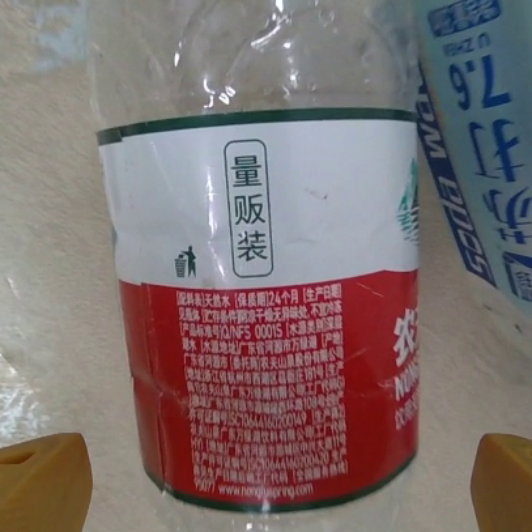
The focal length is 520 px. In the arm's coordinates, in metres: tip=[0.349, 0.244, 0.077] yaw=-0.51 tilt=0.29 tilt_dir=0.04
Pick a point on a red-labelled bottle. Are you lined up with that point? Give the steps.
Red-labelled bottle: pixel (256, 354)
Where the gripper would land: (281, 457)
Gap right in the picture ≈ -0.005 m
Gap up in the picture ≈ 0.023 m
Picture right, in the arm's axes = (cos(yaw), sin(yaw)) = (cos(-0.51), sin(-0.51)) = (0.873, -0.488)
Picture up, in the arm's axes = (-sin(yaw), cos(yaw)) = (0.488, 0.873)
Move = gap right * picture right + gap up * picture up = -0.005 * (0.873, -0.488) + 0.023 * (0.488, 0.873) = (0.007, 0.023) m
New position = tip + move = (0.349, 0.244) + (0.007, 0.023) = (0.356, 0.267) m
Distance to move = sqrt(0.007^2 + 0.023^2) = 0.024 m
Lined up (within 0.02 m)? 0.024 >= 0.02, so no
